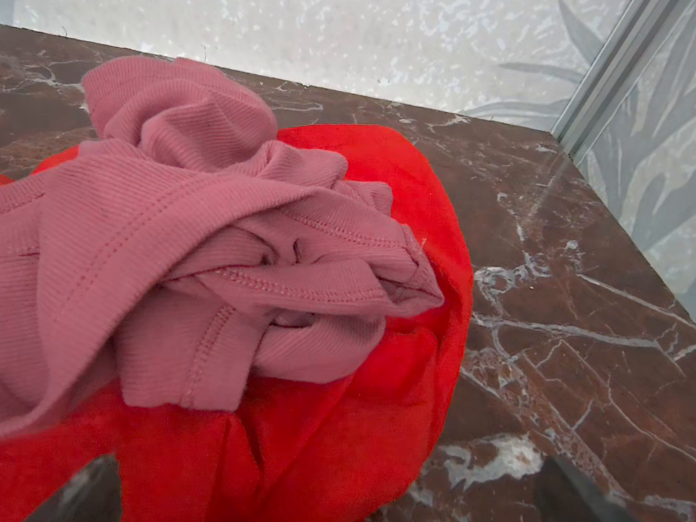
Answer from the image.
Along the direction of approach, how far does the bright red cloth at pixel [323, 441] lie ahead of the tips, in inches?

1.8 in.

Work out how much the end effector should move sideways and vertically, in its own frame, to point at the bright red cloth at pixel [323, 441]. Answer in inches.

Right by 0.1 in, down by 1.8 in.

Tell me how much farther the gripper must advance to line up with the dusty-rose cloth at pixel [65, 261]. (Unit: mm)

46 mm.

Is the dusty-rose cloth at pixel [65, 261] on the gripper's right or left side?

Left.

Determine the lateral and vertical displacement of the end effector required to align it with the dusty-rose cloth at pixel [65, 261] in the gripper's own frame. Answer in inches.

Left by 2.9 in, up by 1.0 in.

